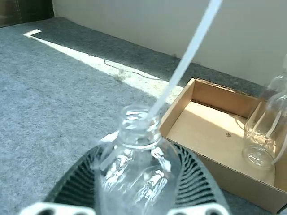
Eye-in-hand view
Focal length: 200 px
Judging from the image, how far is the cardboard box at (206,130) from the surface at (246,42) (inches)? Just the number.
8.6
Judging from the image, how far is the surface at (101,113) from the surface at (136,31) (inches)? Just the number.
12.0
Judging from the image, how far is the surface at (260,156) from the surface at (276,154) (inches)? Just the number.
0.7
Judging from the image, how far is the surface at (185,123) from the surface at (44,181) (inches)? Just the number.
7.8
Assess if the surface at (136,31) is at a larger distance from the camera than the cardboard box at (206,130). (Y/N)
Y
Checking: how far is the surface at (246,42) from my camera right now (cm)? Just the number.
40.0
